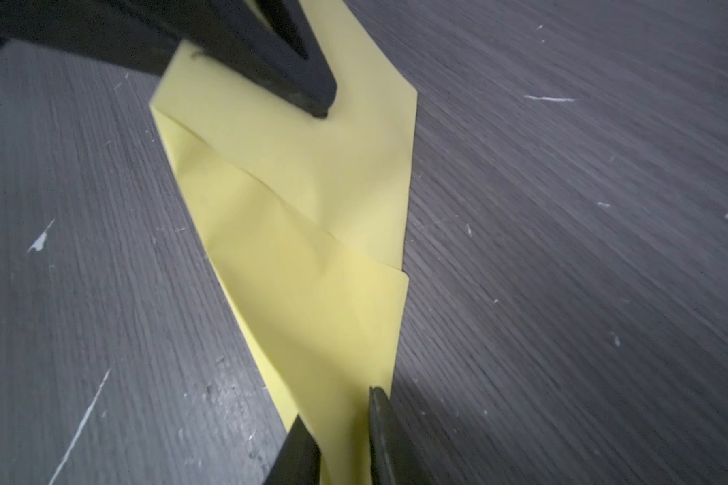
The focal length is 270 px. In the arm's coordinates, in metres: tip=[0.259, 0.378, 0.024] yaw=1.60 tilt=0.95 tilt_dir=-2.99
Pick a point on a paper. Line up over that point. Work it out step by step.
Paper: pixel (292, 184)
Going straight down, the gripper lands at: (346, 399)
Gap right in the picture ≈ -0.016 m
Gap up in the picture ≈ 0.068 m
Picture right, in the arm's axes = (cos(yaw), sin(yaw)) = (cos(1.60), sin(1.60)) = (-0.029, 1.000)
Picture up, in the arm's axes = (-sin(yaw), cos(yaw)) = (-1.000, -0.029)
Move = gap right · picture right + gap up · picture up = -0.016 · (-0.029, 1.000) + 0.068 · (-1.000, -0.029) = (-0.068, -0.018) m
Target = tip + move = (0.259, 0.378) + (-0.068, -0.018) = (0.191, 0.360) m
Distance to move = √((-0.068)² + (-0.018)²) = 0.070 m
Lined up to begin with (within 0.02 m)? 0.070 ≥ 0.02, so no
